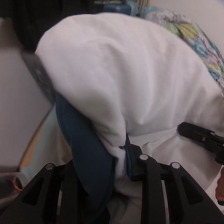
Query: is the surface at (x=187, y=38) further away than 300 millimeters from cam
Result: yep
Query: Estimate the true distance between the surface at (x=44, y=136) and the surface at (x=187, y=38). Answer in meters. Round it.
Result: around 0.91 meters
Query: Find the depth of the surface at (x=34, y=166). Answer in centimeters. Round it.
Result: around 24 centimeters
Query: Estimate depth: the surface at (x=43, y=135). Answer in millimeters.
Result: around 273 millimeters
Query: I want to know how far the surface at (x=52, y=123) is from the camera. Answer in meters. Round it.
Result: around 0.29 meters
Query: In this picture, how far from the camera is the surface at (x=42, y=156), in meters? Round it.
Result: around 0.25 meters
